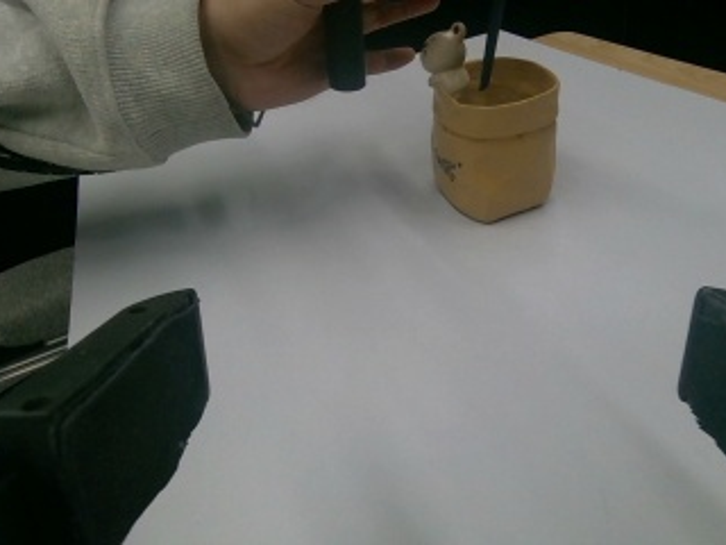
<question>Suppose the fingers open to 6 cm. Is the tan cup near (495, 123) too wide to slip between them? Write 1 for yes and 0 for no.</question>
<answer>1</answer>
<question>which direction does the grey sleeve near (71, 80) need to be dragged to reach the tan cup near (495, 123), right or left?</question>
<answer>Right</answer>
